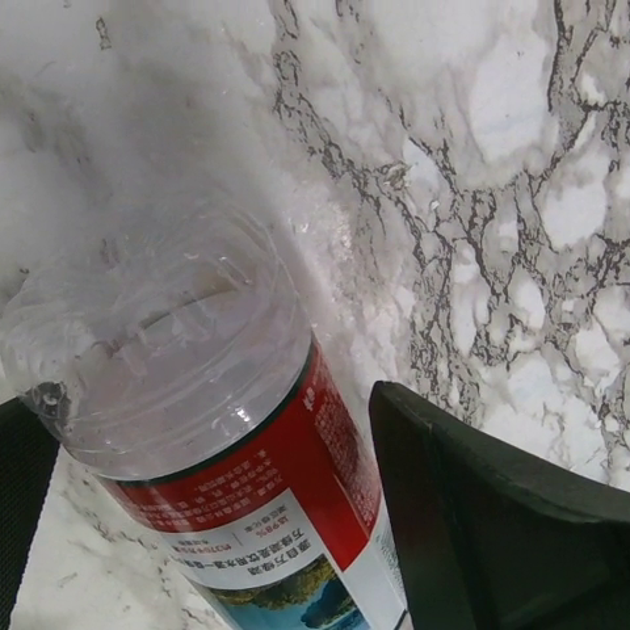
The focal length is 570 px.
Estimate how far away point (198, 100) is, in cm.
13.8
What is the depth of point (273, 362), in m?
0.12
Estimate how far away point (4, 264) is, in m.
0.15
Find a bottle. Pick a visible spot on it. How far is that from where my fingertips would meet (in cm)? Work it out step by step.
Where the fingertips would meet: at (214, 393), depth ≈ 14.9 cm
Bottle: at (162, 357), depth ≈ 11.2 cm
Ahead = object depth - fingertip depth = 11.2 - 14.9 = -3.7 cm
Right of the fingertips ≈ -0.9 cm
Down from the fingertips ≈ -1.2 cm
Straight-line distance = √(ahead² + right² + down²) = √((-3.7)² + (-0.9)² + (-1.2)²) = 4.0 cm
